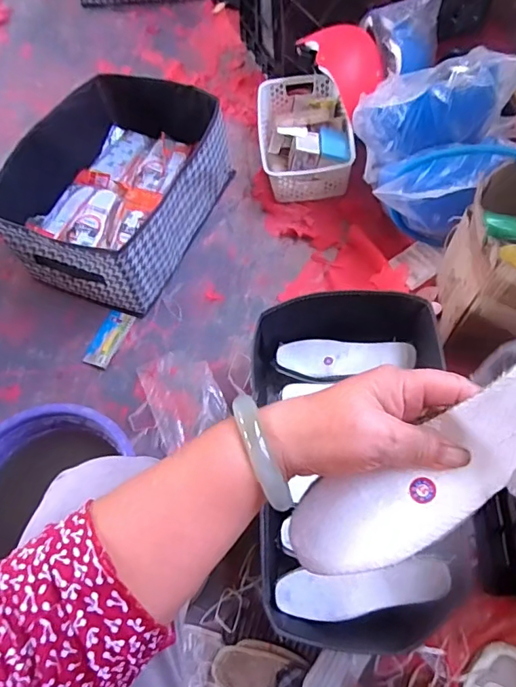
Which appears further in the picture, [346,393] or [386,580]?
[386,580]

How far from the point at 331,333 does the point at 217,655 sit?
0.525 metres

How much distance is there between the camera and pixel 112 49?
1428mm

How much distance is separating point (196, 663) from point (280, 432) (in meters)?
0.601

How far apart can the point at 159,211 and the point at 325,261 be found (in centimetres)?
35.0

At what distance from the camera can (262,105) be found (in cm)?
118.6

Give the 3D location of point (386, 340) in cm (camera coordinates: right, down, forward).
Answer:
(22.0, -0.3, 82.7)

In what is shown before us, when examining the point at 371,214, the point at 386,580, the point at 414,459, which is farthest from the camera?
the point at 371,214

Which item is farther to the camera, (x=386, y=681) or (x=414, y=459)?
(x=386, y=681)

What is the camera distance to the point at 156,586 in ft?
0.894

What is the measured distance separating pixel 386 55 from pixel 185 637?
1160mm

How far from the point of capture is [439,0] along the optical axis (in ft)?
3.494

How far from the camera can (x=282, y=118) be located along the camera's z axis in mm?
1126

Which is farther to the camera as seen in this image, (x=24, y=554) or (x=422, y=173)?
(x=422, y=173)

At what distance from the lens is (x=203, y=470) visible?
27.8cm

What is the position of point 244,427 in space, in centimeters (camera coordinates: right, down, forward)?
(-0.8, 5.1, 28.8)

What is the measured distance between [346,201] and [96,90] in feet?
1.894

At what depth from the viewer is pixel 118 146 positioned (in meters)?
1.171

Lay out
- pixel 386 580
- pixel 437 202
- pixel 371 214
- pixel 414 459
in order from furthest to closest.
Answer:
pixel 371 214
pixel 437 202
pixel 386 580
pixel 414 459

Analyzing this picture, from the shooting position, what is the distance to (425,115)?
0.837 m

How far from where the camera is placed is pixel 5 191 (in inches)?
38.17

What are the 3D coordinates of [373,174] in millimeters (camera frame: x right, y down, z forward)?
(228, -328, 980)

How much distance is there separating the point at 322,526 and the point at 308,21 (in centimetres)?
117.1
